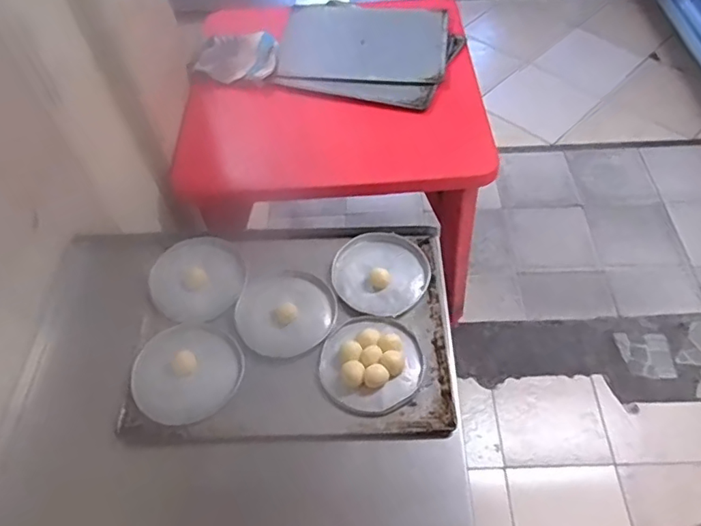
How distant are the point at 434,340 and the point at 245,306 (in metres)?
0.284

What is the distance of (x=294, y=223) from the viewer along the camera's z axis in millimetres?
2071

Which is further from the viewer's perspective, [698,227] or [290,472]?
[698,227]

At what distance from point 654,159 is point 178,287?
1.965 m

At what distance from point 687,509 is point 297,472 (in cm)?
119.2

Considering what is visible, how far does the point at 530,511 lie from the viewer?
1.422m

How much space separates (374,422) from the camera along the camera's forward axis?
71.6cm

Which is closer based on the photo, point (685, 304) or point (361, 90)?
point (361, 90)

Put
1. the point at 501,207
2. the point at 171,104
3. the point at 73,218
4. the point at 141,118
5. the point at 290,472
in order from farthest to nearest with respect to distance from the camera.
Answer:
the point at 501,207, the point at 171,104, the point at 141,118, the point at 73,218, the point at 290,472

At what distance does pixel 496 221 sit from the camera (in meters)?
2.034

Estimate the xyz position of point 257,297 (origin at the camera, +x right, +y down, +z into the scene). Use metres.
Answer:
(-0.140, 0.052, 0.824)

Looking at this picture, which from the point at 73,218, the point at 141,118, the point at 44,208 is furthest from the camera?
the point at 141,118

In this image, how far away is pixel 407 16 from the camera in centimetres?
149.4

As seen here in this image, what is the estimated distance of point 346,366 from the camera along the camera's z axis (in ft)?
2.450

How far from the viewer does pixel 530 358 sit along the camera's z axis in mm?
1650

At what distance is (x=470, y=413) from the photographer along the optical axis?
153.9 cm

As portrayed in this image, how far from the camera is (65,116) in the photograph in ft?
2.953

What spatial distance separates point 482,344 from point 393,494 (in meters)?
1.081

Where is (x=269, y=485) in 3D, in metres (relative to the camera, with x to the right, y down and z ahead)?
(-0.104, 0.286, 0.702)

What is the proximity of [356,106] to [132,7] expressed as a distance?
0.547 m

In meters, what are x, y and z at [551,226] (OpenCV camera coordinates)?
(0.742, -0.135, 2.019)

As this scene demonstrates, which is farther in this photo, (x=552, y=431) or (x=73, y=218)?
(x=552, y=431)

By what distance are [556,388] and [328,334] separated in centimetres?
104.6
